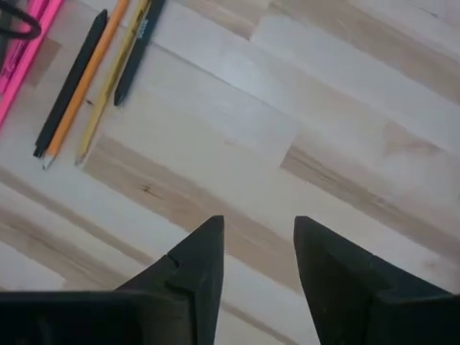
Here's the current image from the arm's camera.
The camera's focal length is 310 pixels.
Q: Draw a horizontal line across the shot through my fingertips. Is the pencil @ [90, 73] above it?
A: Yes.
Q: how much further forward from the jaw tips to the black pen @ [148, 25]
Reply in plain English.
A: Only counting the approach direction, the black pen @ [148, 25] is forward of the fingertip plane by 21.3 cm.
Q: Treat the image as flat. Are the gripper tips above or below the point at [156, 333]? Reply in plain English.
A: In the image, the gripper tips are above the point at [156, 333].
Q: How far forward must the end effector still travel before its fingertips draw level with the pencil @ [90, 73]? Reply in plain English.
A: The forward distance from the fingertips along the gripper's pointing direction to the pencil @ [90, 73] is 19.6 cm.
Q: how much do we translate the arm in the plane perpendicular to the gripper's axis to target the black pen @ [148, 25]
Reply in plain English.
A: Aligning the claw with the black pen @ [148, 25] in the gripper frame takes 8.6 cm to the left and 8.4 cm up.
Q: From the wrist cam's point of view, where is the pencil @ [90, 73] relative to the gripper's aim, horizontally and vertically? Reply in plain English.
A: The horizontal and vertical correction to target the pencil @ [90, 73] is 13.7 cm to the left and 4.3 cm up.
